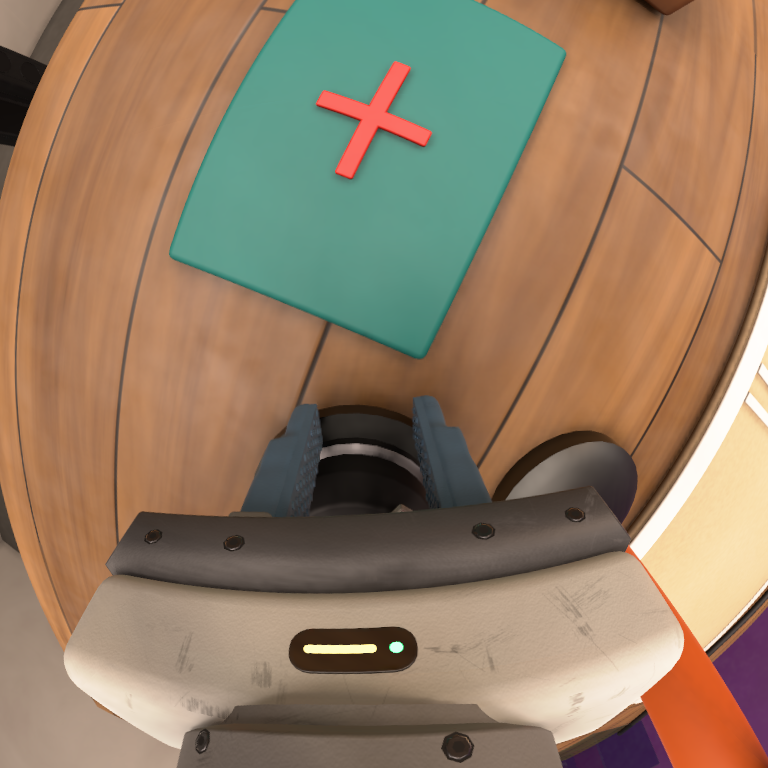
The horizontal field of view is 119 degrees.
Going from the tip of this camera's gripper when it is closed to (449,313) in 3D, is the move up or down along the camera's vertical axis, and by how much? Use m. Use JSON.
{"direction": "up", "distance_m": 0.048}

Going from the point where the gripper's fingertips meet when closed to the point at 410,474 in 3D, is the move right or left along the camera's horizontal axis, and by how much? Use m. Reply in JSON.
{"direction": "right", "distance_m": 0.020}

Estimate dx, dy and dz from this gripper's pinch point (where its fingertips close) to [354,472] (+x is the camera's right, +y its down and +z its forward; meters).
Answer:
(-0.004, 0.020, -0.016)

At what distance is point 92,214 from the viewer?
137 mm

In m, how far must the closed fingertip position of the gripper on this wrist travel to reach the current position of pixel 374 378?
0.02

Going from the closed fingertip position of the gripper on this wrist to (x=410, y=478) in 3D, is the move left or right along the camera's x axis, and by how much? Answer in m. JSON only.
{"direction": "right", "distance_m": 0.019}

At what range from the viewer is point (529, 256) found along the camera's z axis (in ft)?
0.51

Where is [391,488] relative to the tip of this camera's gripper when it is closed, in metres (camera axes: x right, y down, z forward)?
(0.011, 0.027, -0.017)

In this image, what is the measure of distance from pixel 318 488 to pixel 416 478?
0.152 ft

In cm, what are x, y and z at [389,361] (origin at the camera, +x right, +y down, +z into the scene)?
(0.3, -1.0, 17.1)

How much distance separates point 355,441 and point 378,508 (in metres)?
0.03

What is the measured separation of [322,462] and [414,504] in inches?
1.72

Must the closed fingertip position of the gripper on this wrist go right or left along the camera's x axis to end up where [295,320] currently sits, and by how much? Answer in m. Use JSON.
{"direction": "left", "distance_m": 0.032}

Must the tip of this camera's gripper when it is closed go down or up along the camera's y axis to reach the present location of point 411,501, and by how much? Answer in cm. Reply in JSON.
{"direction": "down", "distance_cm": 3.3}

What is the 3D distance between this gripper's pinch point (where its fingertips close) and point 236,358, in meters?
0.07

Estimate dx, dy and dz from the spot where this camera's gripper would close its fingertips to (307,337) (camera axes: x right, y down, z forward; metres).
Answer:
(-0.027, -0.037, 0.002)

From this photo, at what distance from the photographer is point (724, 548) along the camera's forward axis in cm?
23.5

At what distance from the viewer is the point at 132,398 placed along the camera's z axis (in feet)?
0.56

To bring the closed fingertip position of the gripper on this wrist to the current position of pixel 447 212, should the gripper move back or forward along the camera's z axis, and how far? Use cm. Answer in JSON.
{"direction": "back", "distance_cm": 2.1}

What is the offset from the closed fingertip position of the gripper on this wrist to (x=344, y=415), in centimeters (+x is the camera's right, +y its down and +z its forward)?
(-1.0, -0.2, 0.0)
